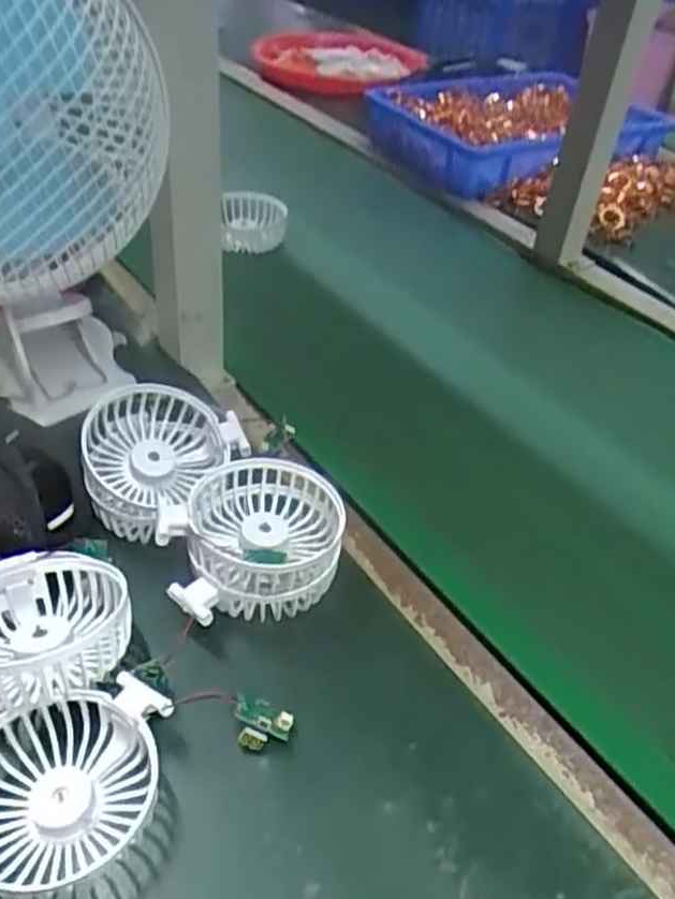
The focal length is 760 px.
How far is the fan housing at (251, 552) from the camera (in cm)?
44.4
